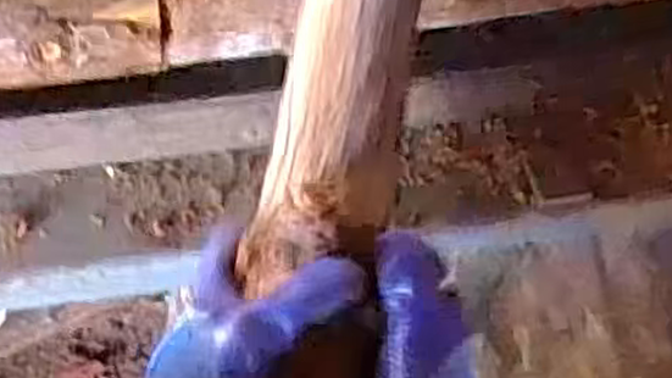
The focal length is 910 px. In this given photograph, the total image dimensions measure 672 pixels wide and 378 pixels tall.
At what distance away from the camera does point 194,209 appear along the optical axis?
631mm

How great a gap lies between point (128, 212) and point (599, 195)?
344 millimetres

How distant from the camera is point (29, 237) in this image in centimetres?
59.2

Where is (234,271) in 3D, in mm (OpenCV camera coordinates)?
(-55, 44, 484)

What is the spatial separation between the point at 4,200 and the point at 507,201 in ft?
1.189

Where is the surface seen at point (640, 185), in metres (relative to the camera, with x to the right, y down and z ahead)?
(0.221, -0.002, 0.717)

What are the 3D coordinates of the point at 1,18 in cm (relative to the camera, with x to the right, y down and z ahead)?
(-22.9, -11.7, 60.1)

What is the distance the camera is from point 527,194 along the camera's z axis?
69.5cm

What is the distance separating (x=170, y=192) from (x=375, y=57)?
18.3 centimetres

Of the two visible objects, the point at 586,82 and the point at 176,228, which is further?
the point at 586,82

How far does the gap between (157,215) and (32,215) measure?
87 millimetres

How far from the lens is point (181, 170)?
0.648 m

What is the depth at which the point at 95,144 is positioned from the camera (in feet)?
2.084

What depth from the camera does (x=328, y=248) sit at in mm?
453

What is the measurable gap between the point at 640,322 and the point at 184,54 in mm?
529

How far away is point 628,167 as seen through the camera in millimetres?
720

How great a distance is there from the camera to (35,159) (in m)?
0.625

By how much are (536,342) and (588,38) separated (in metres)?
0.492

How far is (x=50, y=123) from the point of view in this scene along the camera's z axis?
62.5 cm
